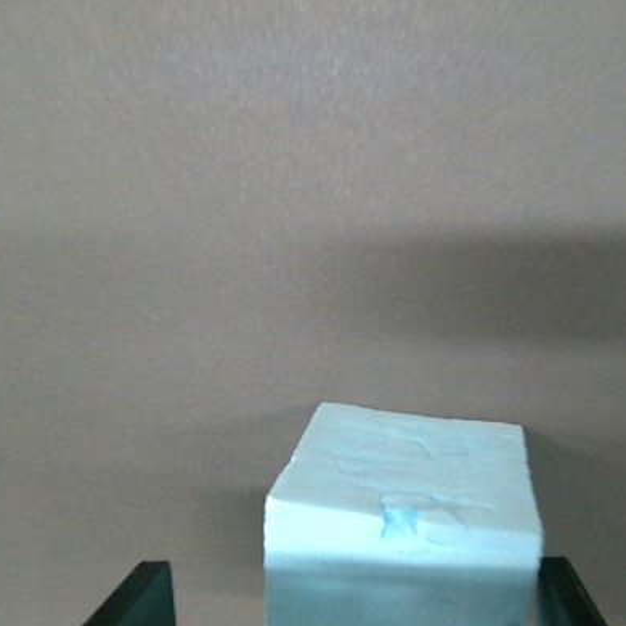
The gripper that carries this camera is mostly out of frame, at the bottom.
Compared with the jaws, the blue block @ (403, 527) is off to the right.
